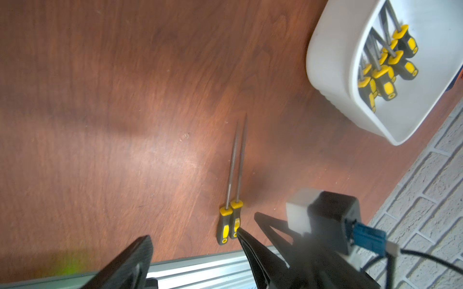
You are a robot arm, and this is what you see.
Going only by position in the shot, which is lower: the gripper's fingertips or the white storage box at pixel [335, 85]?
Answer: The gripper's fingertips.
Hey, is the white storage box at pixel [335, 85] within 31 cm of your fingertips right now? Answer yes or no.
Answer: Yes.
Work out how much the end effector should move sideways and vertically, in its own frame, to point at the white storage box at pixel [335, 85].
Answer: 10.7 cm right, 6.7 cm up.
